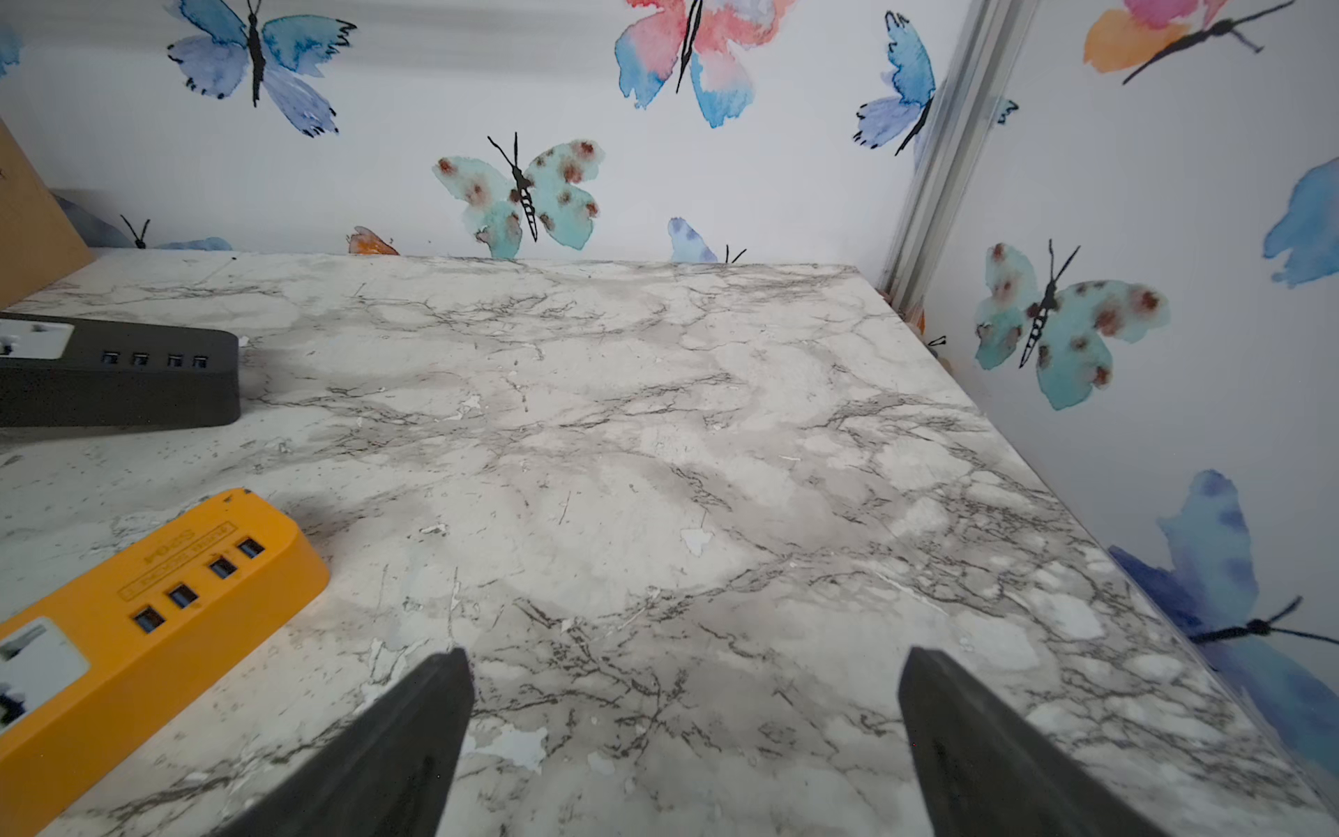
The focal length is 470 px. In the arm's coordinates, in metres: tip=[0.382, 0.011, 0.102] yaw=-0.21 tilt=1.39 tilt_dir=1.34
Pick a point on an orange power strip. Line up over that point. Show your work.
Orange power strip: pixel (123, 646)
Where the gripper would land: (651, 831)
Error right in the picture ~ -0.174 m
Error up in the picture ~ 0.033 m
Picture right, in the arm's axes = (cos(yaw), sin(yaw)) = (cos(-0.21), sin(-0.21)) = (0.978, -0.208)
Picture up, in the arm's axes = (-sin(yaw), cos(yaw)) = (0.208, 0.978)
Move = error right * picture right + error up * picture up = -0.174 * (0.978, -0.208) + 0.033 * (0.208, 0.978) = (-0.163, 0.068) m
Goal = tip + move = (0.382, 0.011) + (-0.163, 0.068) = (0.219, 0.079) m
Distance to move = sqrt((-0.163)**2 + 0.068**2) = 0.177 m
Lined up before the move (within 0.02 m)? 0.177 >= 0.02, so no
